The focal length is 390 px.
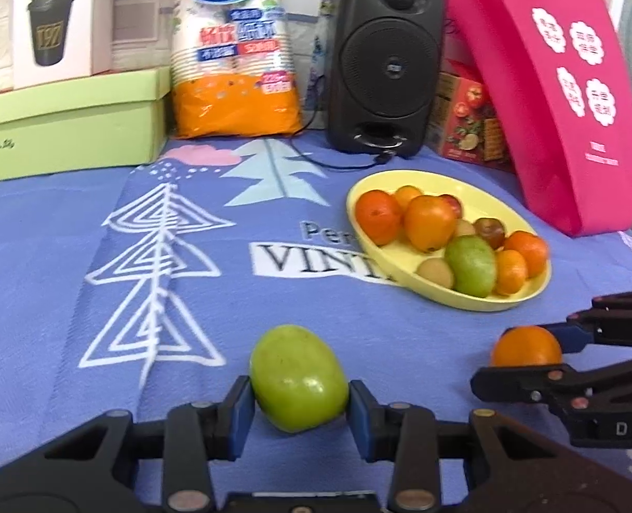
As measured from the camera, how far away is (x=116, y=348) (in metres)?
0.179

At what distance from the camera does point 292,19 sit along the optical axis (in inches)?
18.86

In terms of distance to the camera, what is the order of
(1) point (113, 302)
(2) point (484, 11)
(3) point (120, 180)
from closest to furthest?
(1) point (113, 302), (3) point (120, 180), (2) point (484, 11)

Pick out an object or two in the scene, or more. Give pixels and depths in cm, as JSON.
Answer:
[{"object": "pink fabric bag", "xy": [551, 86], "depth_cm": 38.9}, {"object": "table", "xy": [0, 273], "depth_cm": 20.3}, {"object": "smooth green oval fruit", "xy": [299, 378], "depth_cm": 13.0}]

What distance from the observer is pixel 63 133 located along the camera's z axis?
31.9cm

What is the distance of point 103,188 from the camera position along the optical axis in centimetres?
31.6

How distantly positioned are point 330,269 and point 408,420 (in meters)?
0.183

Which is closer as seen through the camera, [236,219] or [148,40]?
[236,219]

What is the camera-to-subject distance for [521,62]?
391mm

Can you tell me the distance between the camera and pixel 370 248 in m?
0.285

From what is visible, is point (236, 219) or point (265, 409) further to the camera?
point (236, 219)

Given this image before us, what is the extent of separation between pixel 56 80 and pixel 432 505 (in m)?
0.474

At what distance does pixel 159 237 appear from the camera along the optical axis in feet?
0.872

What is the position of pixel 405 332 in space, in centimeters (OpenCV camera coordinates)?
(5.5, 4.6, 22.9)

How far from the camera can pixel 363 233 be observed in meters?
0.294

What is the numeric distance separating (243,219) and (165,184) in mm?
94

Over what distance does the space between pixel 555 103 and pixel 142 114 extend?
1.561 ft

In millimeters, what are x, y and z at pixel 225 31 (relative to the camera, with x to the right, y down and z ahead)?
(-101, -267, 390)
